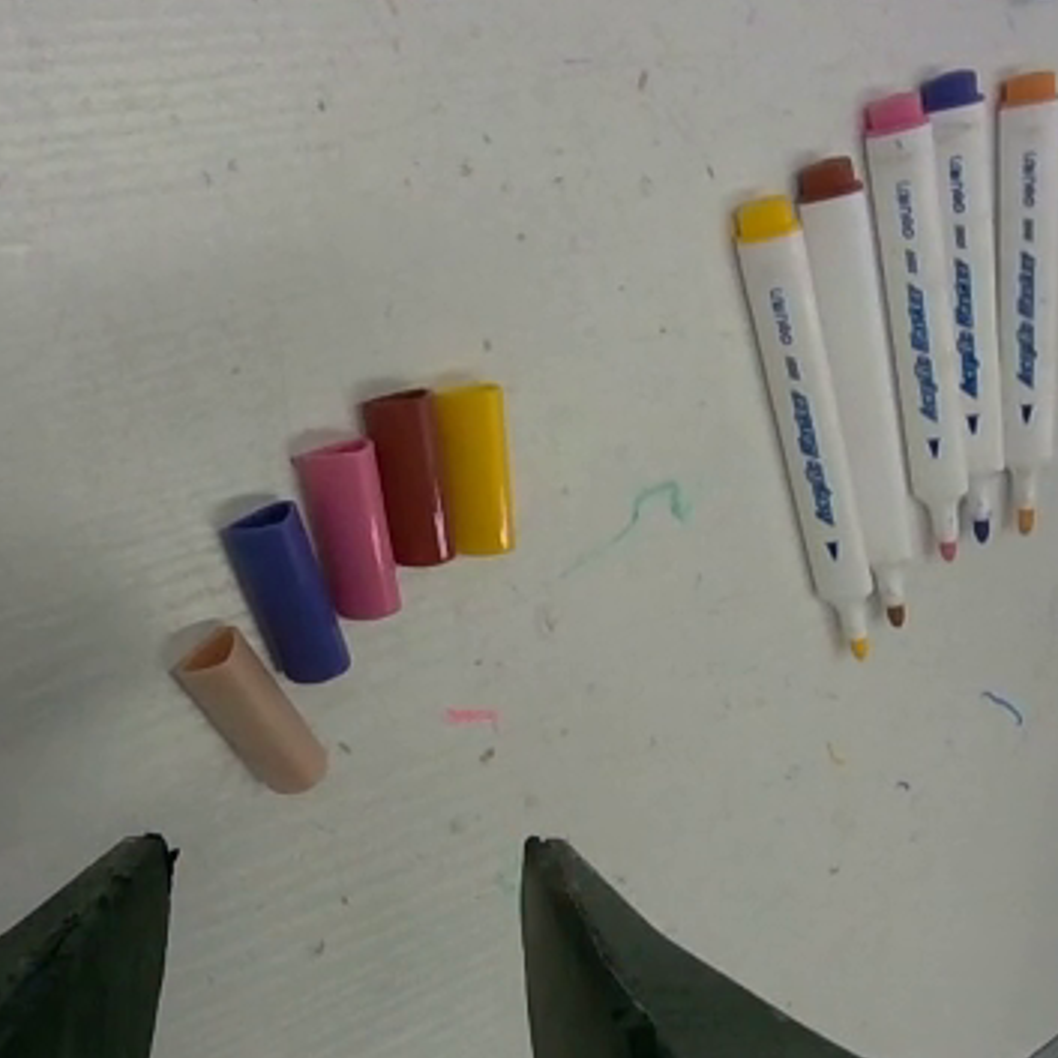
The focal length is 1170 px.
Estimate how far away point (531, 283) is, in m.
0.218
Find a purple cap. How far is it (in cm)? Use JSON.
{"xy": [957, 88], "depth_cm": 25.7}
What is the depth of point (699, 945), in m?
0.286
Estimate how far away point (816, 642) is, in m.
0.284
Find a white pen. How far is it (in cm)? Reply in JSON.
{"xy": [897, 124], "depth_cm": 25.0}
